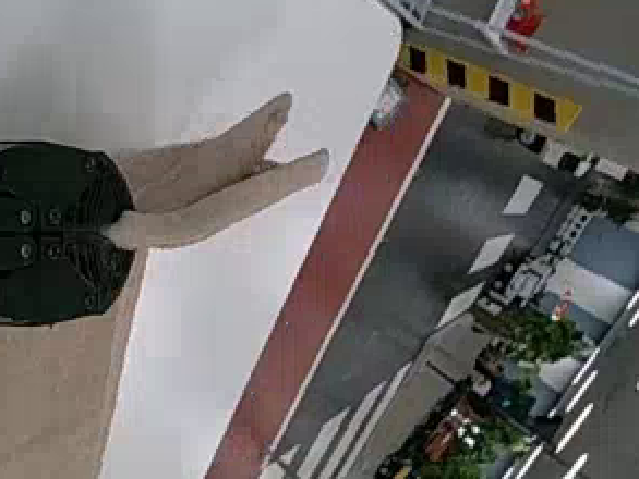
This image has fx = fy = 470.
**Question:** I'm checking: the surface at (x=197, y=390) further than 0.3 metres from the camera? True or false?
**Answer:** true

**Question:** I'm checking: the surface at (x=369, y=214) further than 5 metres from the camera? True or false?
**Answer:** false

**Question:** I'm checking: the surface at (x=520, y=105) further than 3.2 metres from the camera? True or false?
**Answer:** false

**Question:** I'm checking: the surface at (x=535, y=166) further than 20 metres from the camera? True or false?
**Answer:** false

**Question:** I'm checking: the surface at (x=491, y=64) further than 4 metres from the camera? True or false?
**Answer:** false

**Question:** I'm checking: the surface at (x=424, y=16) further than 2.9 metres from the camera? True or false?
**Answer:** false

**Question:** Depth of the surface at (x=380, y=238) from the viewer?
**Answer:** I'd estimate 3.25 metres.

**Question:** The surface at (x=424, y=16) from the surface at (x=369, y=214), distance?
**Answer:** About 1.24 metres, straight-line.

